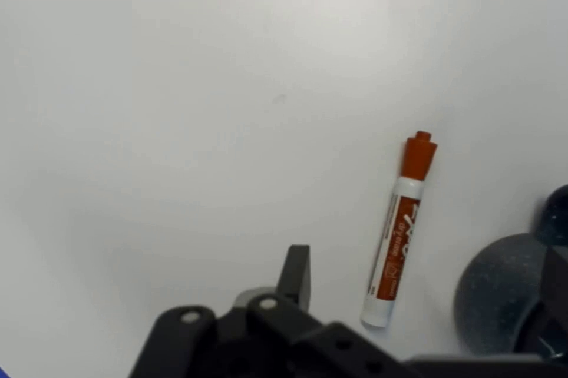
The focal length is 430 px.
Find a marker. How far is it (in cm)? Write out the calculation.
Position in the image: (419, 146)
Edge pixels: (373, 325), (424, 132)
Apparent span = √((424 - 373)² + (325 - 132)²) = 200 px
Actual span ≈ 12.6 cm
Distance from the camera = focal length × actual span / apparent span = 430 × 12.6 / 200 = 27.1 cm
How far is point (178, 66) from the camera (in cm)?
24.8
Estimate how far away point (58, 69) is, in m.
0.242
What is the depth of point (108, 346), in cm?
26.9
